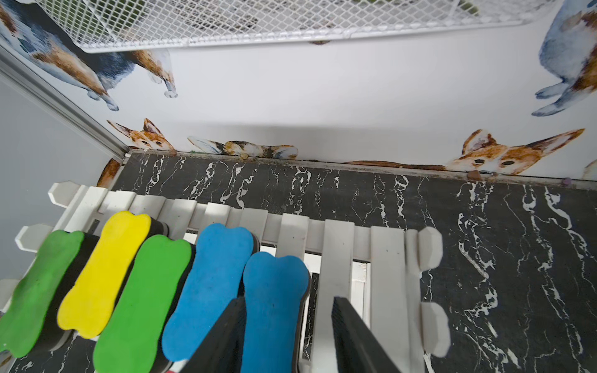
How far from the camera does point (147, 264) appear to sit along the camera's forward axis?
5.25 inches

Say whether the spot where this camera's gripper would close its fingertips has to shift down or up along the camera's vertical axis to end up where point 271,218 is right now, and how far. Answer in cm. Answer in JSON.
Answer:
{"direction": "up", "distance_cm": 3.0}

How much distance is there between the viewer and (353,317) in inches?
3.07

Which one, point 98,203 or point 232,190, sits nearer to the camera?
point 98,203

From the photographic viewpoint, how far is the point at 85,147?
58.6cm

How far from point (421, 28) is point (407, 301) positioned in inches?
6.64

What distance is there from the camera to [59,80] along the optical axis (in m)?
0.457

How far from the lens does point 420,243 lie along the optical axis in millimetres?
127

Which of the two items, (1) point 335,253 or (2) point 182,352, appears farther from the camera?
(1) point 335,253

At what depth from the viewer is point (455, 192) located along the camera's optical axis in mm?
418

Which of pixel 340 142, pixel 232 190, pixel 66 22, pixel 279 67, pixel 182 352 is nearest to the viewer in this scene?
pixel 182 352

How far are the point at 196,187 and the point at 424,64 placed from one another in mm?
513

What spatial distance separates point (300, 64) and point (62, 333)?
0.369m

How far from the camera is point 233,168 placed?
53.7cm

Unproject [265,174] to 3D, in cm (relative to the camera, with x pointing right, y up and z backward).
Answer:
(-5.8, 3.4, -51.3)

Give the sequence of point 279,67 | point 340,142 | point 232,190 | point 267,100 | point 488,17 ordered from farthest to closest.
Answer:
point 232,190, point 340,142, point 267,100, point 279,67, point 488,17

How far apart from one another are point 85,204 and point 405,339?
0.882ft

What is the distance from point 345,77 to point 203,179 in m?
0.399

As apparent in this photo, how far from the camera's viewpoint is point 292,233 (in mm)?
149

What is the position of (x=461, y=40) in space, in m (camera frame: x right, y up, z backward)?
(0.215, 0.173, -0.260)

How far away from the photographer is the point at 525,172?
0.421 metres

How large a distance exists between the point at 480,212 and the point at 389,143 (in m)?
0.206

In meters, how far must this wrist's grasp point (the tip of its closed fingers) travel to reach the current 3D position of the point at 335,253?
0.052

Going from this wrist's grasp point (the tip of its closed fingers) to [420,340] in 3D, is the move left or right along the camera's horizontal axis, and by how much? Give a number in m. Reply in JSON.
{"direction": "right", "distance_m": 0.065}

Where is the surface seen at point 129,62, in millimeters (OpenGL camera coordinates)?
(-293, 218, -384)

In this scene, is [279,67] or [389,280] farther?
[279,67]

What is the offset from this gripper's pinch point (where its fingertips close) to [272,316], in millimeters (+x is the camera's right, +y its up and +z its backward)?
(-14, -12, -16)
